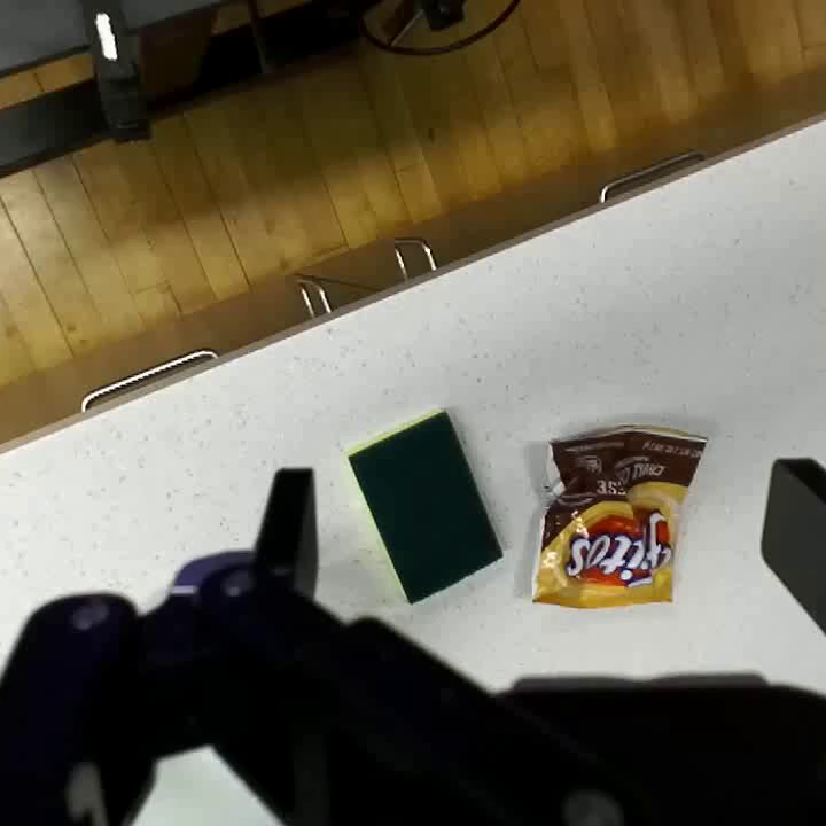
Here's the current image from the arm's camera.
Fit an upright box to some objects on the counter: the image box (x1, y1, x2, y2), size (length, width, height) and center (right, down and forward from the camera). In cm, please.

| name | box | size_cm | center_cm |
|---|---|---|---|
| Fritos chip bag | [533, 426, 706, 608] | [12.4, 11.0, 3.9] | [13.2, 6.9, 57.4] |

